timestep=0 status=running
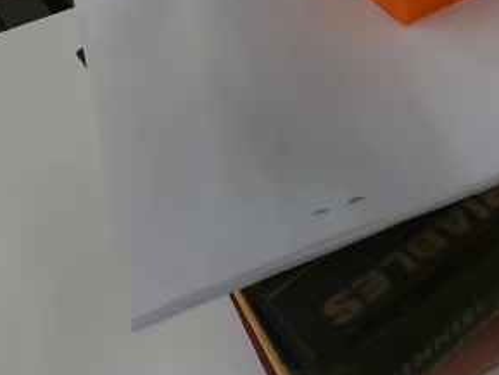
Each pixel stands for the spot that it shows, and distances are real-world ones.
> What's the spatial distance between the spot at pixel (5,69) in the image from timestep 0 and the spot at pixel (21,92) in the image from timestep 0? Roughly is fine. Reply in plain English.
Best guess: 4 cm.
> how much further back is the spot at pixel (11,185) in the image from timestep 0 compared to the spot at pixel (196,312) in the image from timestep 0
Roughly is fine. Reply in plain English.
Just about 9 cm.
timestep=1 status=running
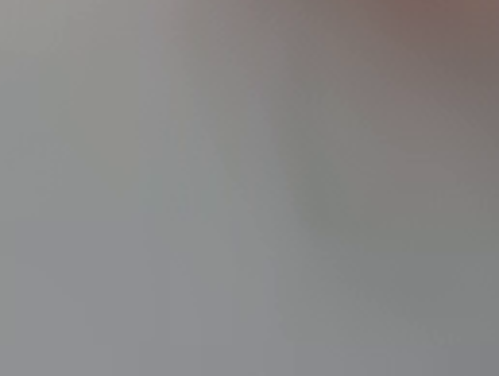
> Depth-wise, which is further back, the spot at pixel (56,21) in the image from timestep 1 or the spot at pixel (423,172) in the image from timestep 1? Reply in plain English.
It's the spot at pixel (56,21) in the image from timestep 1.
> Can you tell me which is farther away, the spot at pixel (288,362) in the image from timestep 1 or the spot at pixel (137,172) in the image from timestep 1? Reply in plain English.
That would be the spot at pixel (137,172) in the image from timestep 1.
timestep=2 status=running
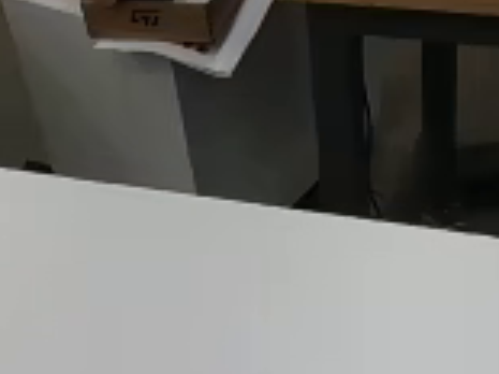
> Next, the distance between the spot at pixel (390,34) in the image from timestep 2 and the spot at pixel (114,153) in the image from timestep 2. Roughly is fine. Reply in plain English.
The distance is about 74 cm.
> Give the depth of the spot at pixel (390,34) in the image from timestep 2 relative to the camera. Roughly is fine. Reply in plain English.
About 109 cm.
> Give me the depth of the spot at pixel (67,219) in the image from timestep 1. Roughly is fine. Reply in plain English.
30 cm.
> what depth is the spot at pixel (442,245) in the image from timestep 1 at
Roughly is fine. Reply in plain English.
It's about 26 cm away.
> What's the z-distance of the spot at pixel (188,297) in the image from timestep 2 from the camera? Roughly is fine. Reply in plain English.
Around 54 cm.
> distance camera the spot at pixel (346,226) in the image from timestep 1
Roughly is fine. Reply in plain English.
Roughly 27 cm.
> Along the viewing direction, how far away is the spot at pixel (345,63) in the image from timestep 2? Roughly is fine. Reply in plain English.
About 115 cm.
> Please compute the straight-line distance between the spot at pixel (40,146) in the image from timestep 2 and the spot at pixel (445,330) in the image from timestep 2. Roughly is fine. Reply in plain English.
I get 183 cm.
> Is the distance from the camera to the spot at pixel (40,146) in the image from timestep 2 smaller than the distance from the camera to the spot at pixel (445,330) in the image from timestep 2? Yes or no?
no
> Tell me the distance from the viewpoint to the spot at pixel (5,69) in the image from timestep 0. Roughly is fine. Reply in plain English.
Depth: 45 cm.
